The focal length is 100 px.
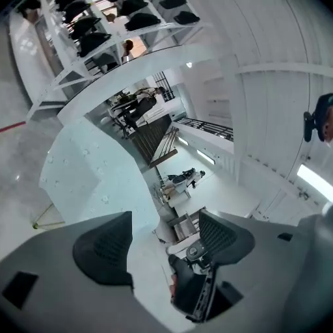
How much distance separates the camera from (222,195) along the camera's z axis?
3050mm

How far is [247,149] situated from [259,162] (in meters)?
0.446

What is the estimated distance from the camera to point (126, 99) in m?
2.128

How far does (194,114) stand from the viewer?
7572mm

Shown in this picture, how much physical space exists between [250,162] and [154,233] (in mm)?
2749

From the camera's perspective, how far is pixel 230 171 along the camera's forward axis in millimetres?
3372

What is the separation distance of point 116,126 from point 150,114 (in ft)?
5.000

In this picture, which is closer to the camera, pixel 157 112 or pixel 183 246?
pixel 183 246

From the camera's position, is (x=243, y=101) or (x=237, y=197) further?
(x=237, y=197)

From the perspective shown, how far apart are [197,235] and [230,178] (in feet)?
8.496

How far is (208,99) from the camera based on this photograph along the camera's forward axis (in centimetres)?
638.3

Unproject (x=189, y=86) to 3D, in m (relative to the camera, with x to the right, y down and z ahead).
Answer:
(1.633, -5.903, 5.941)

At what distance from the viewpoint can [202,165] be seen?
4.328m

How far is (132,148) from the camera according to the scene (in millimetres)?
2849

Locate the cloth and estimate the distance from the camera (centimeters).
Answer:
[91, 175], 26.3 centimeters

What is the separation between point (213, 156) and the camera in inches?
157.44

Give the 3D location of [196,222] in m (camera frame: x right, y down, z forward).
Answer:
(0.883, 1.677, 2.678)

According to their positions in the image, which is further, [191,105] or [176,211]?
[191,105]
